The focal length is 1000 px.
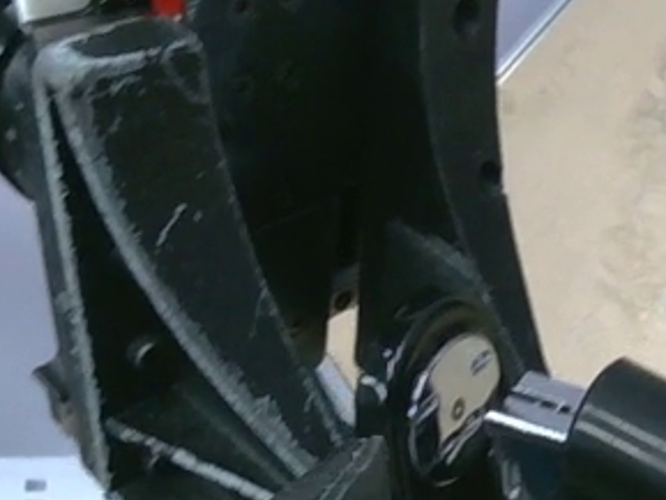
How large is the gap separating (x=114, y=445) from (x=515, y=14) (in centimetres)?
61.3

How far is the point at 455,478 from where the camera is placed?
17.7 cm

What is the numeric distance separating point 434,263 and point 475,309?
1.5 cm

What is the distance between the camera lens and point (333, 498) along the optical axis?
0.375 feet

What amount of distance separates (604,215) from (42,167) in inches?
17.91

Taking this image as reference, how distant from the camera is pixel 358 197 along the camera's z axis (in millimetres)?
214

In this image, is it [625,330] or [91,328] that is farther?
[625,330]

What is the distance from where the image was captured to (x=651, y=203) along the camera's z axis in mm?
558

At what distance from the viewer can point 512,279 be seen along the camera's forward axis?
0.655ft

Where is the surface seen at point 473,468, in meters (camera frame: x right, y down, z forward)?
(0.025, 0.040, 0.178)

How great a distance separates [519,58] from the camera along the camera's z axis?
706 mm

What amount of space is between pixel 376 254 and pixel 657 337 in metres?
0.34

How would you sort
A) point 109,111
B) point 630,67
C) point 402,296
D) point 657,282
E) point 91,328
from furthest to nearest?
1. point 630,67
2. point 657,282
3. point 402,296
4. point 91,328
5. point 109,111

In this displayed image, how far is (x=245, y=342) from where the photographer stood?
16.8cm

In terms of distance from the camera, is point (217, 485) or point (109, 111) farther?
point (217, 485)

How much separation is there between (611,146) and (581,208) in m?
0.04

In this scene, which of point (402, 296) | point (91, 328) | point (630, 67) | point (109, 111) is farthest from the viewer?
point (630, 67)

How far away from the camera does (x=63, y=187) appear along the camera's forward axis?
16.5 cm

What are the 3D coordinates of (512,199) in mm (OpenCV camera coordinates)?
(115, -32, 635)

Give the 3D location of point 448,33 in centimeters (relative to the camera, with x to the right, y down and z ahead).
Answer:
(2.2, -4.0, 18.9)

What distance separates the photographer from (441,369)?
0.582 ft

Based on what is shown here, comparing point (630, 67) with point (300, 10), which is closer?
point (300, 10)
